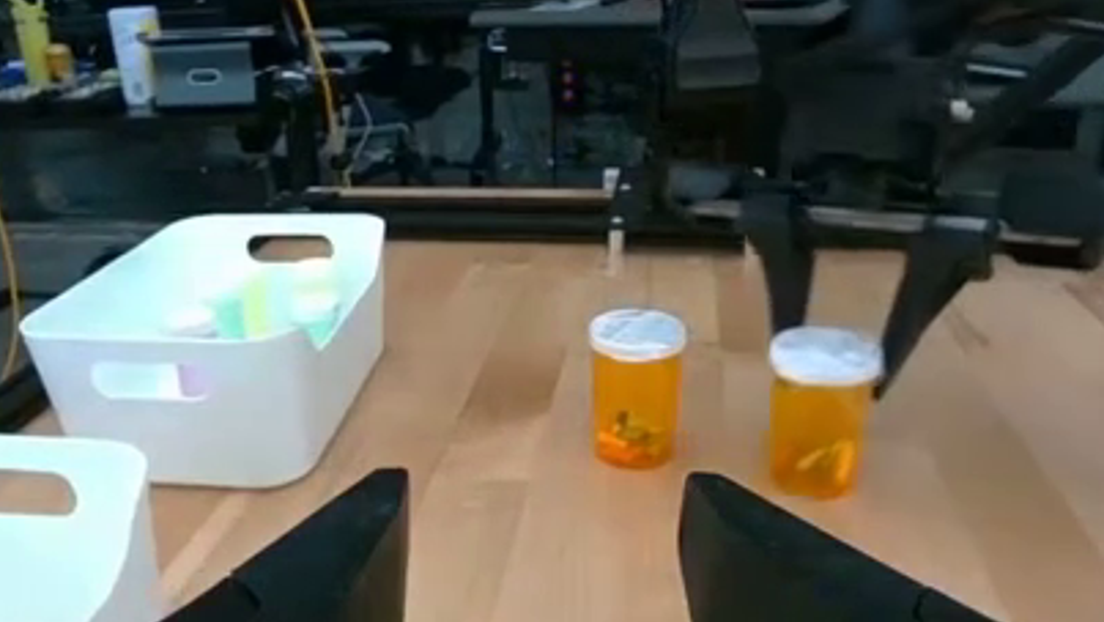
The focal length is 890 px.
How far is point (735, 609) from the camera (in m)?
0.088
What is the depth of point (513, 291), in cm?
66.3
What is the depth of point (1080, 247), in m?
0.362
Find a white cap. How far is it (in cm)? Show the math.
Position in the image: (820, 354)
Edges: (771, 356), (880, 356)
Size in pixels = 880 − 771 = 109 px
True size ≈ 4.7 cm
Depth = focal length × true size / size in pixels = 890 × 4.7 / 109 = 38.4 cm
